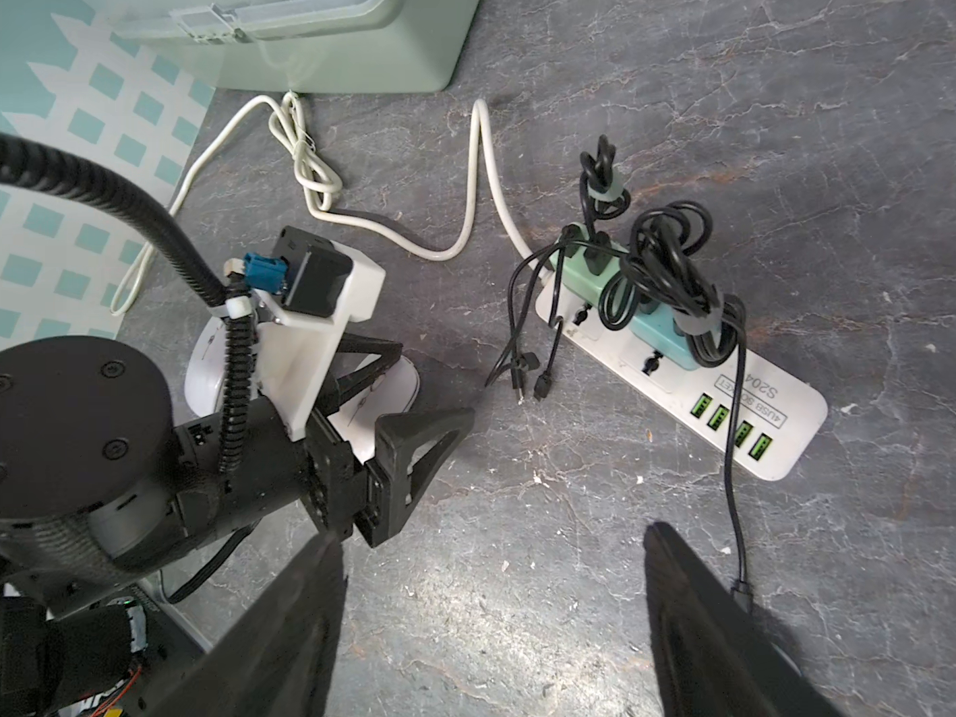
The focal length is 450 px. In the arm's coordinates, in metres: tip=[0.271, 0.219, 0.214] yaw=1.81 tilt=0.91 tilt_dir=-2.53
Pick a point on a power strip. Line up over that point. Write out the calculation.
Power strip: pixel (768, 427)
Where the gripper would land: (634, 523)
Error right in the image ≈ 0.074 m
Error up in the image ≈ 0.045 m
Image right, in the arm's axes = (cos(yaw), sin(yaw)) = (cos(1.81), sin(1.81)) = (-0.237, 0.972)
Image up, in the arm's axes = (-sin(yaw), cos(yaw)) = (-0.972, -0.237)
Move = error right * image right + error up * image up = 0.074 * (-0.237, 0.972) + 0.045 * (-0.972, -0.237) = (-0.061, 0.061) m
Goal = tip + move = (0.271, 0.219) + (-0.061, 0.061) = (0.210, 0.280) m
Length of the move = sqrt((-0.061)^2 + 0.061^2) = 0.086 m
Lined up already (within 0.02 m)? 0.086 >= 0.02, so no
